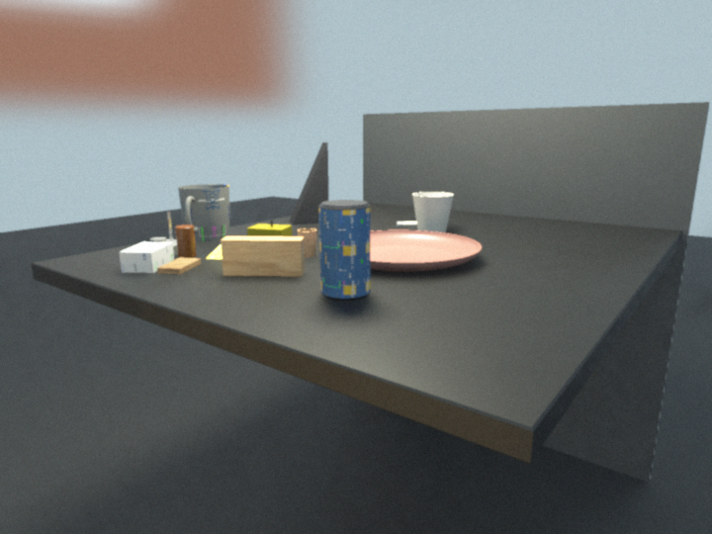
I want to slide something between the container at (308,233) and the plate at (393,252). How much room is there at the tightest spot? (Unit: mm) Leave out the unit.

18

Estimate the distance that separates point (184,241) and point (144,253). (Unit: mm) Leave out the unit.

98

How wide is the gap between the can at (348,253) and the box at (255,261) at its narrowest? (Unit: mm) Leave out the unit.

76

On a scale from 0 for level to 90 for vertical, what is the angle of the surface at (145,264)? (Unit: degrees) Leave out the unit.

90

